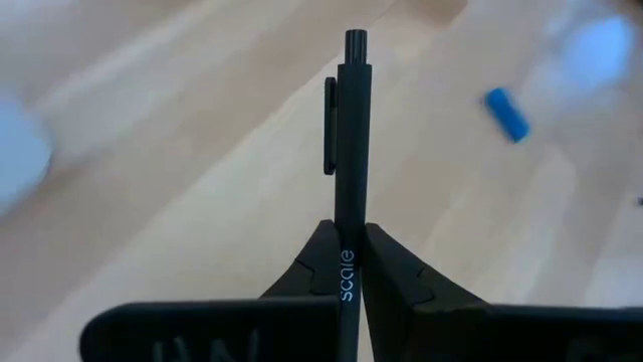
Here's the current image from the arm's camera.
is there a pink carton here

Nope.

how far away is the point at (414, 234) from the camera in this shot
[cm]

23.3 centimeters.

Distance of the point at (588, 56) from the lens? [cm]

35.4 centimeters.

